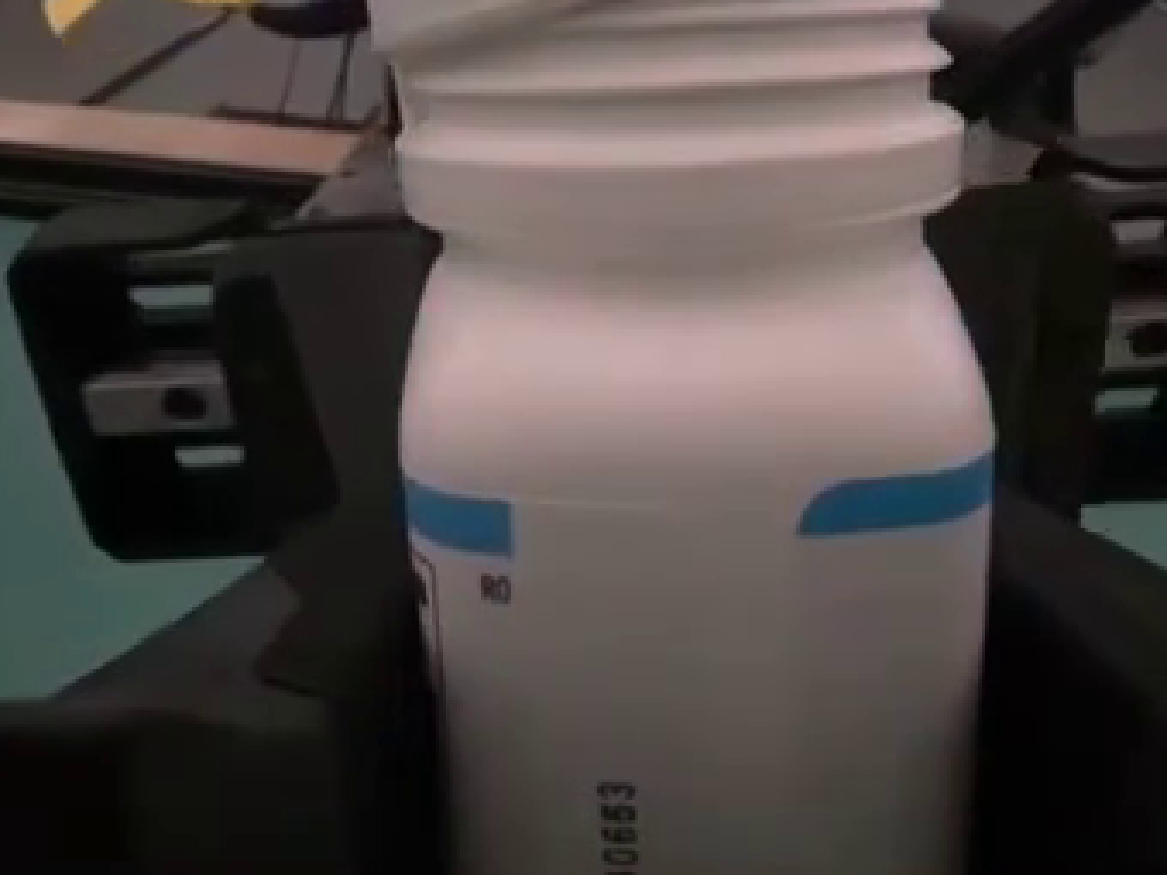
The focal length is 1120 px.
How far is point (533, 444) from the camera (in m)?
0.067
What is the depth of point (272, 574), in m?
0.074
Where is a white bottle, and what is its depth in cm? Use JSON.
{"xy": [698, 413], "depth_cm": 6.5}
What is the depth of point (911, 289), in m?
0.071
